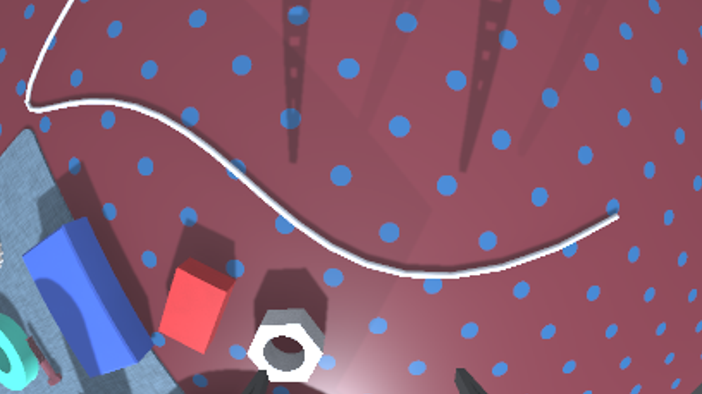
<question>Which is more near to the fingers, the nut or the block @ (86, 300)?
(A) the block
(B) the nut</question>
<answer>B</answer>
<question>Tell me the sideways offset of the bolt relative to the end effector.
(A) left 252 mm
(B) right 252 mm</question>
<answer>A</answer>
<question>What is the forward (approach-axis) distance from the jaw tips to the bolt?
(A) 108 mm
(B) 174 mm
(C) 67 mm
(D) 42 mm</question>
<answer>C</answer>
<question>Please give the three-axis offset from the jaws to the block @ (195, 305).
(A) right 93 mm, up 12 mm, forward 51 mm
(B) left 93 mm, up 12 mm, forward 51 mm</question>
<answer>B</answer>
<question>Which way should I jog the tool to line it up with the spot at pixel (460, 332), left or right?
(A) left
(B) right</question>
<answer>B</answer>
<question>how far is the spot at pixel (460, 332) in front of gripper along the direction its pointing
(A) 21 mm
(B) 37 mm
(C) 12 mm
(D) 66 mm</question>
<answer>D</answer>
